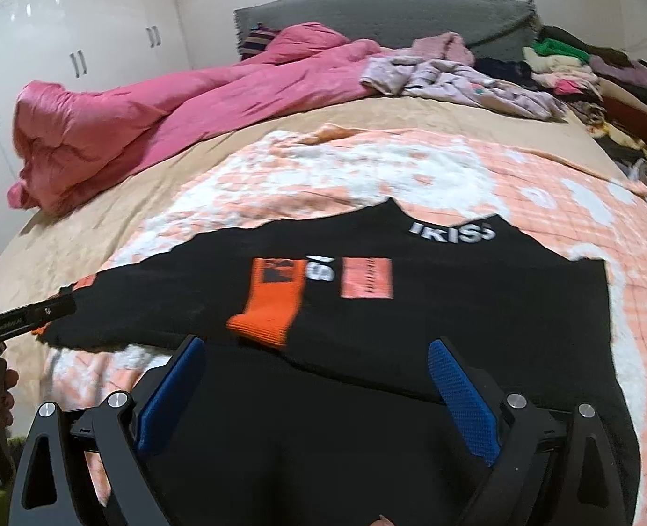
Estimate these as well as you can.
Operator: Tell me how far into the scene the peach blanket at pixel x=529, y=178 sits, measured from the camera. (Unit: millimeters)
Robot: Estimated at 381 mm.
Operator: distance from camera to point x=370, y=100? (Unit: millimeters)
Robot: Roughly 796 mm.
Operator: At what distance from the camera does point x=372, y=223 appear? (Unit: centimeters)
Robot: Somewhere near 30.2 cm.
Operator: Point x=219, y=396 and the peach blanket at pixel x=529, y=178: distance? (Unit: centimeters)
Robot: 52.9 cm or so.
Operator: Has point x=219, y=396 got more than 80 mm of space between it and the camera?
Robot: yes
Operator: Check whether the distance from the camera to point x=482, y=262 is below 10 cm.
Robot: no
